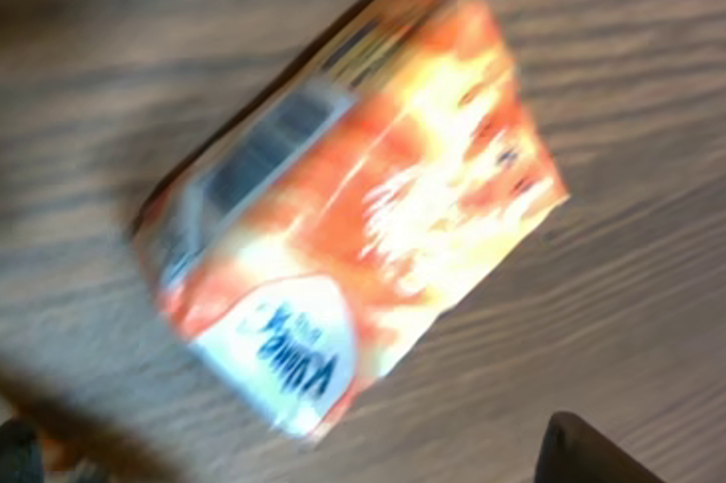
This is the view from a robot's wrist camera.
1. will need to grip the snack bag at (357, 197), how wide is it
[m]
roughly 0.075 metres
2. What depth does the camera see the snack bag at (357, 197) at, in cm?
roughly 11.1 centimetres
